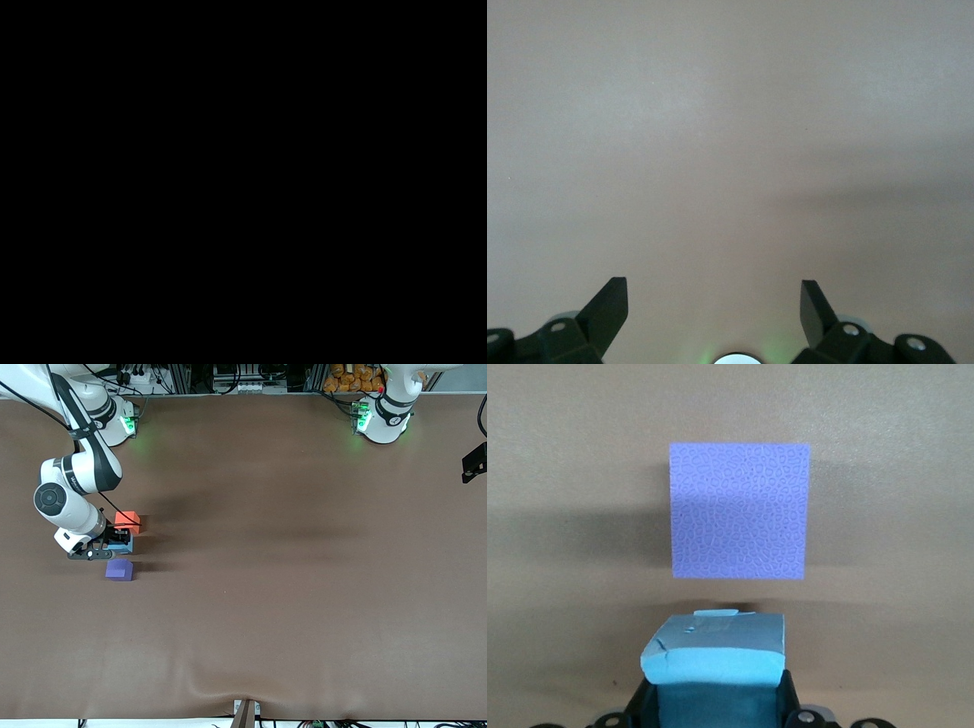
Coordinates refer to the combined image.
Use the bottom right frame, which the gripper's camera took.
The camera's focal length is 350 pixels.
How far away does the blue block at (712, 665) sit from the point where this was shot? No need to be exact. 14cm.
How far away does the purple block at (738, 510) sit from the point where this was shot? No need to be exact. 15cm.
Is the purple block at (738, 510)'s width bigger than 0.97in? Yes.
